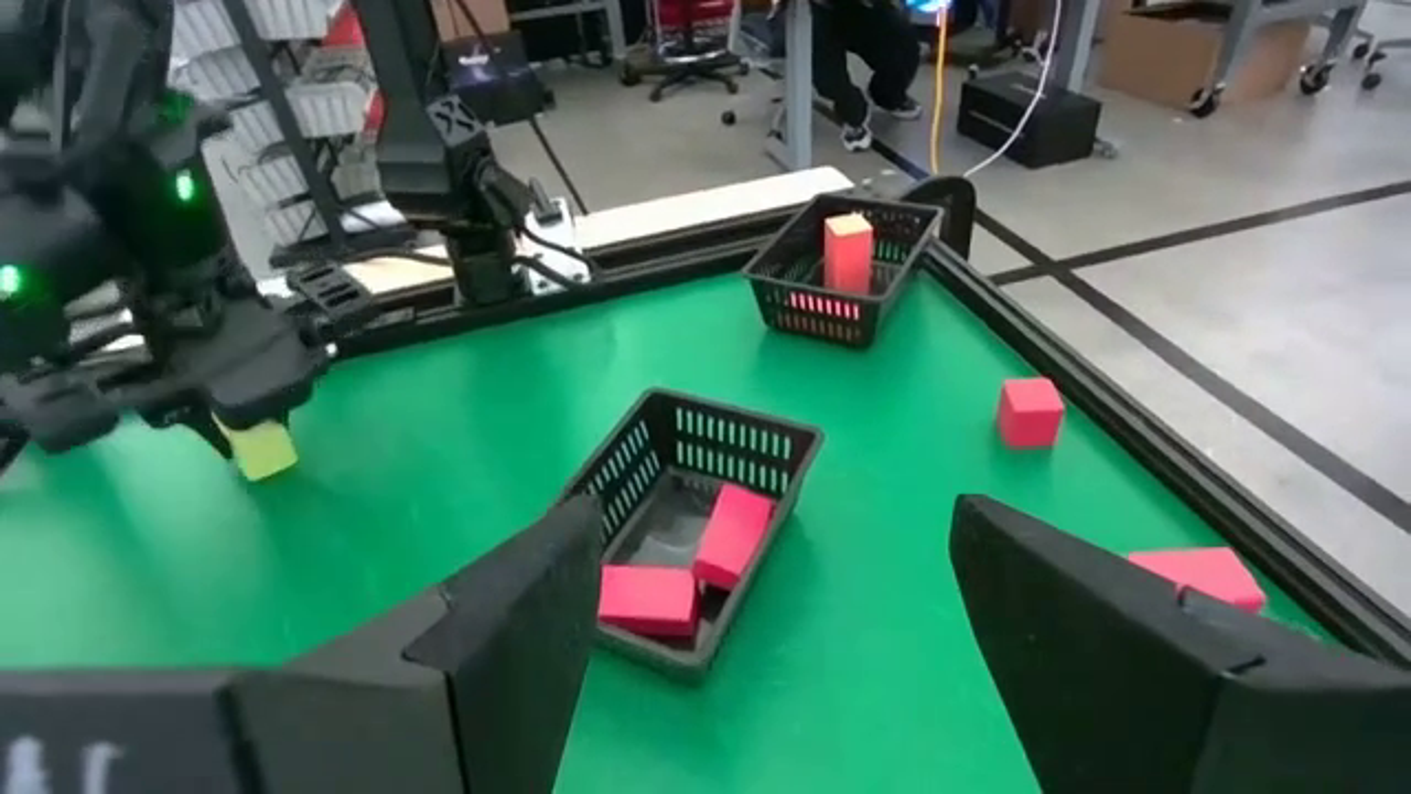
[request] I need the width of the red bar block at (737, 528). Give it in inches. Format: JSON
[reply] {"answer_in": 1.1}
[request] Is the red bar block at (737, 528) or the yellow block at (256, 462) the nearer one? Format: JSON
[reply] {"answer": "red bar block"}
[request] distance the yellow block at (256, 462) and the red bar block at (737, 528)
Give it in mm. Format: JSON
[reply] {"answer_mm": 329}
